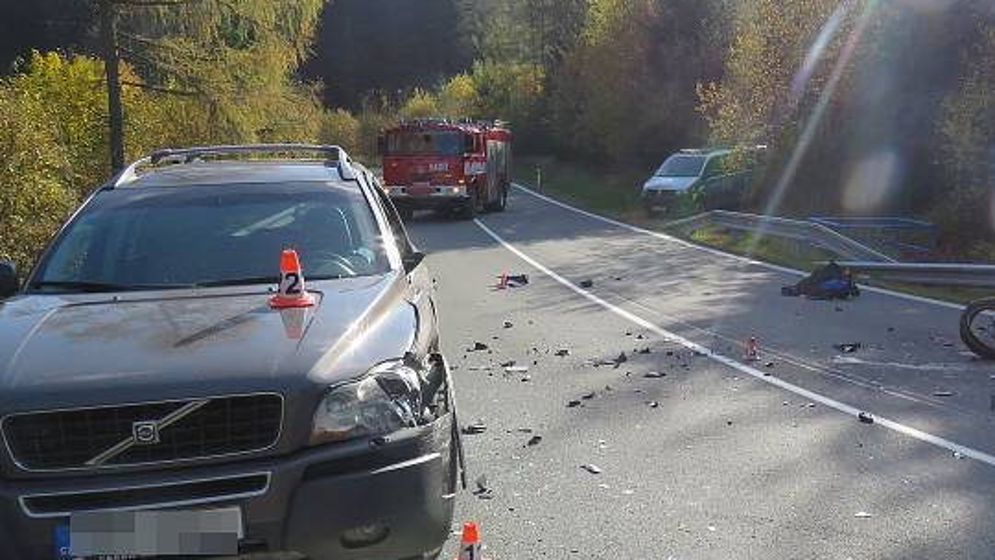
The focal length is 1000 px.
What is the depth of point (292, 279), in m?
4.410
